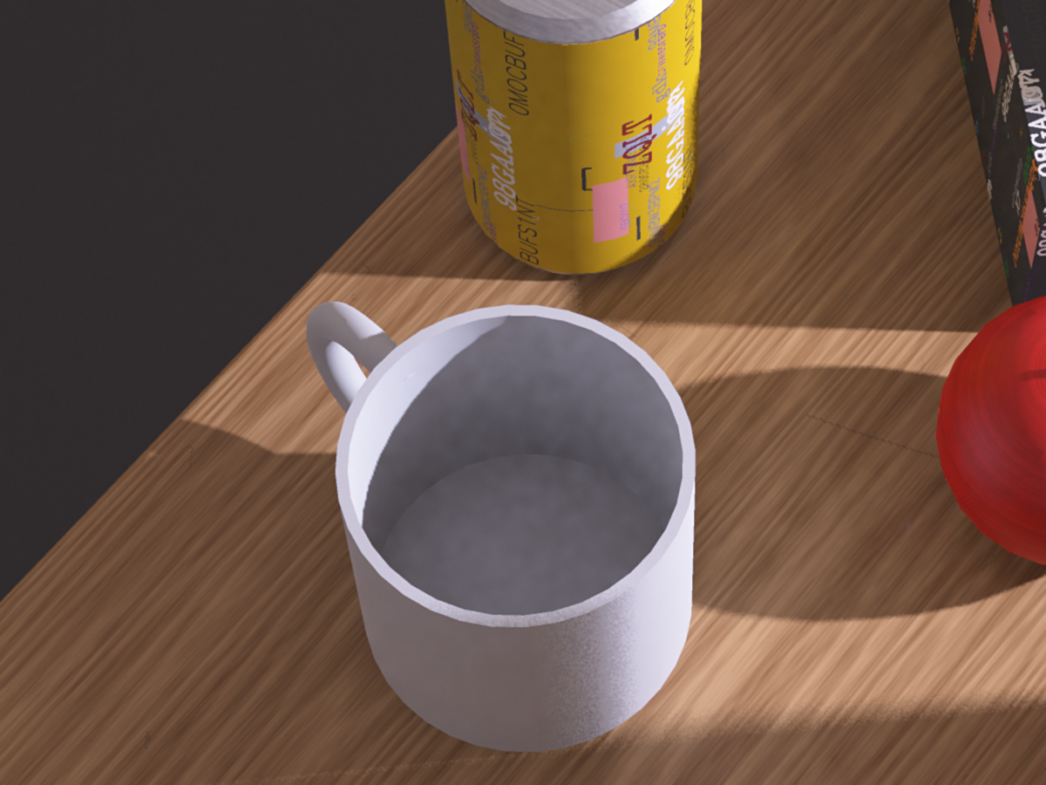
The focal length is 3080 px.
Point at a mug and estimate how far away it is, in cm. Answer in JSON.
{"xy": [513, 517], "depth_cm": 82.3}
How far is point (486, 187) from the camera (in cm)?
83.8
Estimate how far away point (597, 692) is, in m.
0.771
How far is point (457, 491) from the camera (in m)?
0.827
